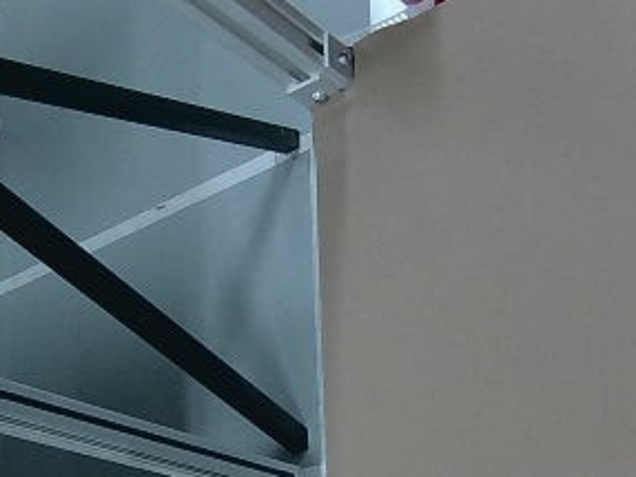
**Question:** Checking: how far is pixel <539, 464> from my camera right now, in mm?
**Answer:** 557 mm

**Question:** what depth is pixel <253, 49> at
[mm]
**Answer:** 681 mm

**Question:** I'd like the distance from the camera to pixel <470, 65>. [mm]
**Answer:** 680 mm

